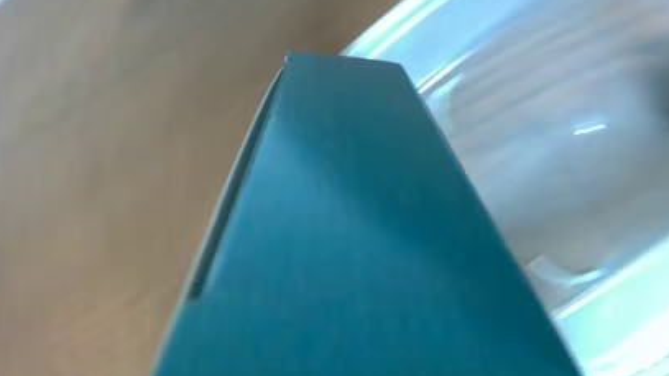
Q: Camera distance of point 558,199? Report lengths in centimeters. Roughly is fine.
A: 31 centimeters
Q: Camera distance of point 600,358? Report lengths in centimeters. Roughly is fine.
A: 30 centimeters
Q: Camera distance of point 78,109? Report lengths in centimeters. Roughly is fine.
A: 42 centimeters
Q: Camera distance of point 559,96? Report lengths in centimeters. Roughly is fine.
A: 32 centimeters
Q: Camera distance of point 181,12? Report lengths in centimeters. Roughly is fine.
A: 40 centimeters
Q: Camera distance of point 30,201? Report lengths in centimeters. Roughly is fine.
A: 42 centimeters
